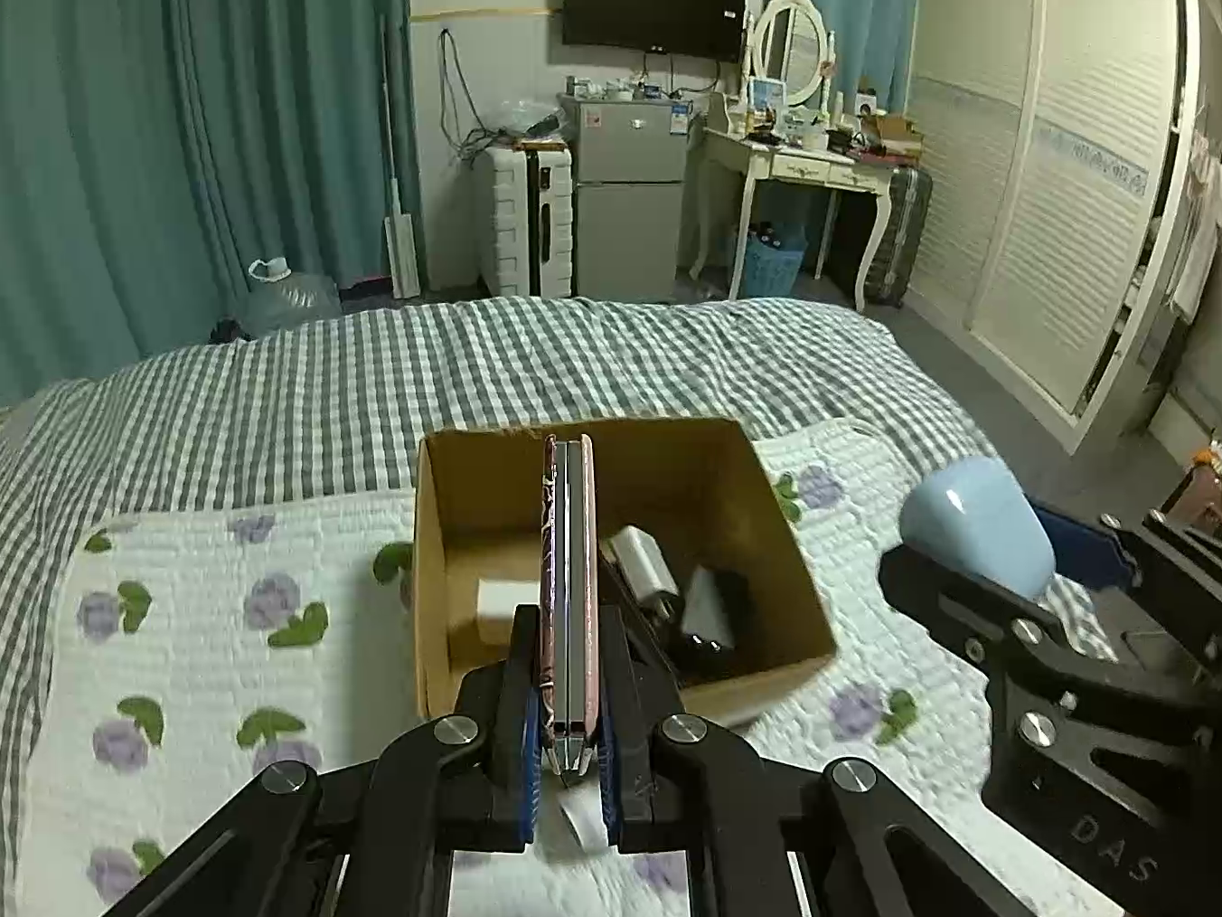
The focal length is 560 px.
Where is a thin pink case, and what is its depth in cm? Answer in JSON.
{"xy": [568, 587], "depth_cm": 10.2}
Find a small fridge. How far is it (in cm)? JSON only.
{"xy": [631, 198], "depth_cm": 180.7}
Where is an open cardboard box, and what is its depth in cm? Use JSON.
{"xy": [775, 560], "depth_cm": 33.2}
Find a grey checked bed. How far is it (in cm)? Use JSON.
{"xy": [405, 379], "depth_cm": 51.4}
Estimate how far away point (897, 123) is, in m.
1.704
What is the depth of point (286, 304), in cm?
145.8
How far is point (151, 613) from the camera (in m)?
0.340
